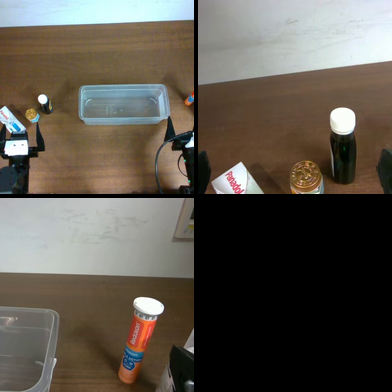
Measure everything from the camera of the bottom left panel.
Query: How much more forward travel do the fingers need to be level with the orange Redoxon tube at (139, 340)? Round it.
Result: 10 cm
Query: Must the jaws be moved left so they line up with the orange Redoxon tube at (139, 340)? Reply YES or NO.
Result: NO
